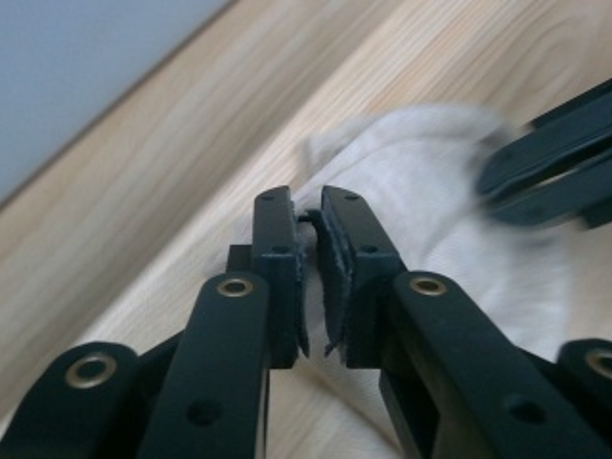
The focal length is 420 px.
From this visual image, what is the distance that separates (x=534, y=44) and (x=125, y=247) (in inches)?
6.66

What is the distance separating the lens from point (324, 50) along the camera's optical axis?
151 mm

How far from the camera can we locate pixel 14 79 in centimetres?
12.5

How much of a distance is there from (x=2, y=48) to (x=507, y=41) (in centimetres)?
18.1

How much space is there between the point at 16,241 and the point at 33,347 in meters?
0.031

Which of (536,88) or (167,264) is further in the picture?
(536,88)

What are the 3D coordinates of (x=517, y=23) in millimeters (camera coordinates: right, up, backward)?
(83, 81, -169)

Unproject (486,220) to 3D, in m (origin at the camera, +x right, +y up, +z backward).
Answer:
(0.053, 0.003, -0.127)

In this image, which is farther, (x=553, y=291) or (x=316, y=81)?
(x=316, y=81)

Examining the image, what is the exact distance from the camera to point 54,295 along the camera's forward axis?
0.372 ft

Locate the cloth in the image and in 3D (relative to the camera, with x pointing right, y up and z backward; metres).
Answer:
(435, 192), at (0.037, 0.011, -0.123)

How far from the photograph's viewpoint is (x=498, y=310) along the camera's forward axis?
0.119 meters

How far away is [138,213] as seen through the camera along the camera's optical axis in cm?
12.4

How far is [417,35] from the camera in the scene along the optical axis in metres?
0.160

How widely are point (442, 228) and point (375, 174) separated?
25 millimetres

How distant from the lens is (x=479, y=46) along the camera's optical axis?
16.3 cm

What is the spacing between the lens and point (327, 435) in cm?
11.6
